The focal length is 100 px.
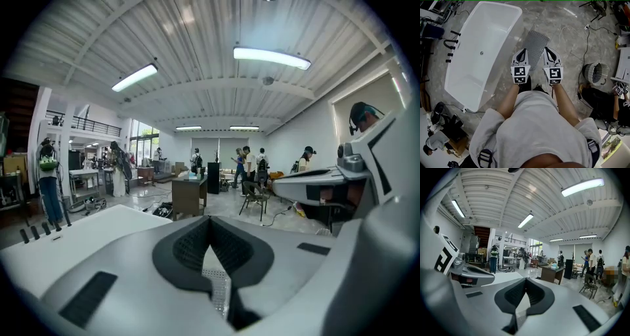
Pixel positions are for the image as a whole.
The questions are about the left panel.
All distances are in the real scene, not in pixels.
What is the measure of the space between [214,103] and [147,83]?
1.967 meters

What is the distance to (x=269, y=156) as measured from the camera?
15.085ft

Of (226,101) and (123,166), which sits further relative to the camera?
(226,101)

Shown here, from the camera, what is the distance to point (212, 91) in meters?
2.252

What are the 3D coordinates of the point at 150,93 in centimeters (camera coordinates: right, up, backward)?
(-152.6, 198.1, -202.8)

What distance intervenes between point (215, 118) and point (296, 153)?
10.580ft

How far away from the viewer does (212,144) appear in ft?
15.950

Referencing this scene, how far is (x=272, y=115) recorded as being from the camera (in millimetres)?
3141

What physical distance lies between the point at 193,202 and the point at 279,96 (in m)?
3.327

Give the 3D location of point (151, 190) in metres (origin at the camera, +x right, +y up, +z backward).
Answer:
(-2.024, -0.763, -3.233)

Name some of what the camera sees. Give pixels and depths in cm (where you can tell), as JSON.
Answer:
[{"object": "mat", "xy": [217, 288]}, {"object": "dark desk", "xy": [190, 194], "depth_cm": 149.8}]

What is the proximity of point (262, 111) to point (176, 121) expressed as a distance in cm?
348.4

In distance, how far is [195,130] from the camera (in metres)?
4.778

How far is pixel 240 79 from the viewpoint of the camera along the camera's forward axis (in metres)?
1.625

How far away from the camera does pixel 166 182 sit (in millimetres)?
4549

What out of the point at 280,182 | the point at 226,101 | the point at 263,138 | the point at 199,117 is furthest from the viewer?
the point at 263,138

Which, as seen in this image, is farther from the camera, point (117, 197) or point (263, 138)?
point (263, 138)

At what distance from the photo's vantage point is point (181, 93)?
198.1 centimetres
